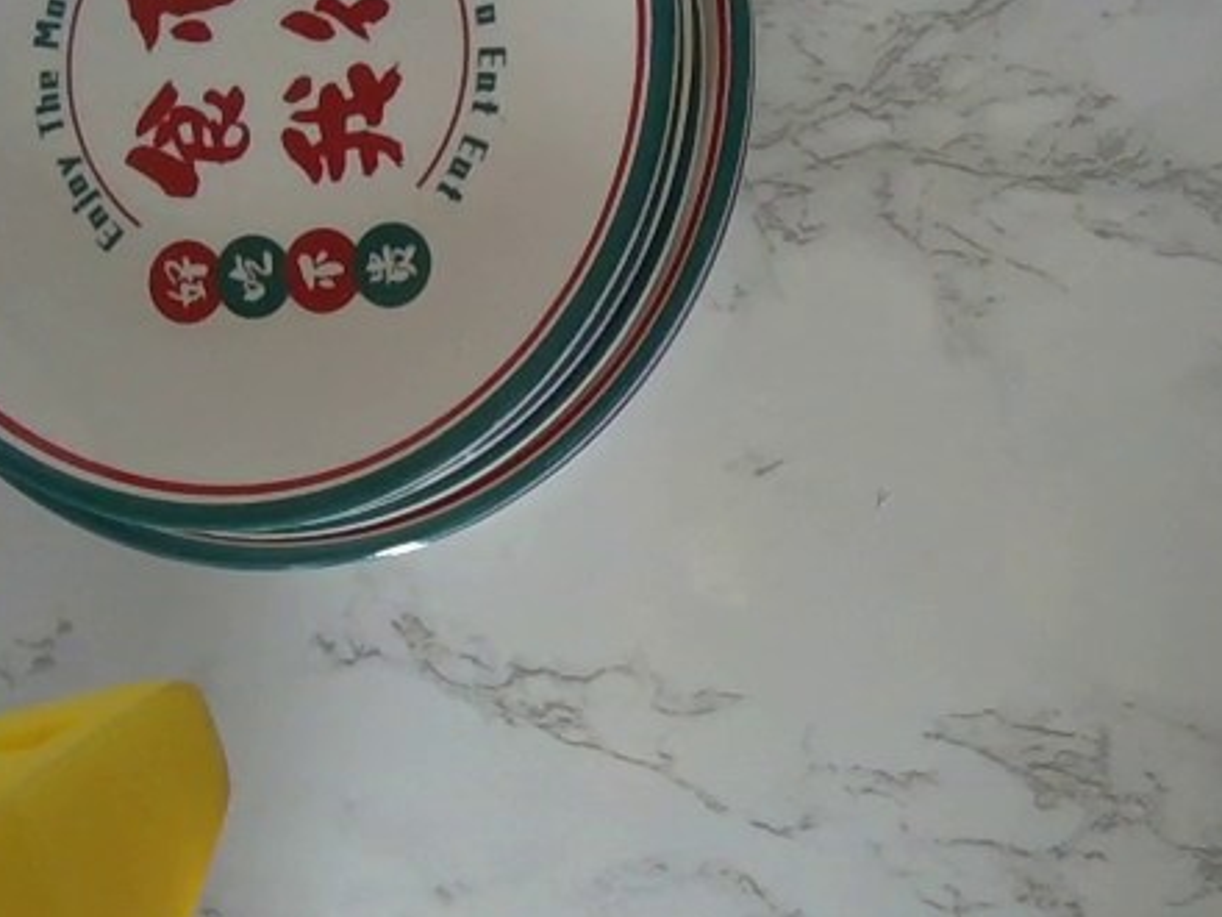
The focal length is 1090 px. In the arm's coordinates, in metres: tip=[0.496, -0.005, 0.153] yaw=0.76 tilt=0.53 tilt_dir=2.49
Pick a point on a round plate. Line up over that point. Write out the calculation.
Round plate: at (240, 229)
Spot straight below the gripper: (830, 557)
Gap right in the image ≈ -0.118 m
Gap up in the image ≈ 0.066 m
Image right, in the arm's axes = (cos(yaw), sin(yaw)) = (cos(0.76), sin(0.76)) = (0.725, 0.689)
Image up, in the arm's axes = (-sin(yaw), cos(yaw)) = (-0.689, 0.725)
Move = gap right × image right + gap up × image up = -0.118 × (0.725, 0.689) + 0.066 × (-0.689, 0.725) = (-0.131, -0.033) m
New position = tip + move = (0.496, -0.005) + (-0.131, -0.033) = (0.365, -0.038) m
Length of the move = √((-0.131)² + (-0.033)²) = 0.135 m
Lined up before moving (within 0.02 m)? 0.135 ≥ 0.02, so no
